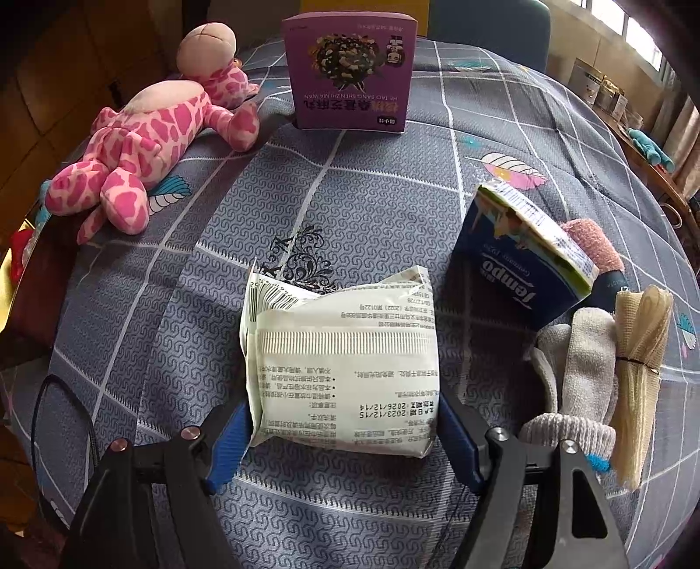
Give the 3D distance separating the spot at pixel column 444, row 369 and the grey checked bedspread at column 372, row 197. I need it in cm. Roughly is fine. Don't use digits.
twelve centimetres
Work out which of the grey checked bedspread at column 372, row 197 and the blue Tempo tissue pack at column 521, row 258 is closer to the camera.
the blue Tempo tissue pack
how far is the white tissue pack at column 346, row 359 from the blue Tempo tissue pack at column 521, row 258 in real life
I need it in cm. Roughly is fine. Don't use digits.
nine centimetres
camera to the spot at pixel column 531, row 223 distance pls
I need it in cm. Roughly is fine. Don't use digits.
nine centimetres
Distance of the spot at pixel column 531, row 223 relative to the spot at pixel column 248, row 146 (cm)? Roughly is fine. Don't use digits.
twenty-one centimetres
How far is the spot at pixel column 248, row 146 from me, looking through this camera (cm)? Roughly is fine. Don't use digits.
nineteen centimetres
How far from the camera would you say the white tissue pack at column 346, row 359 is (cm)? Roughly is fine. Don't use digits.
ten centimetres
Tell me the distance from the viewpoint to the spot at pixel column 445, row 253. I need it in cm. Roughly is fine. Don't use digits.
fifteen centimetres
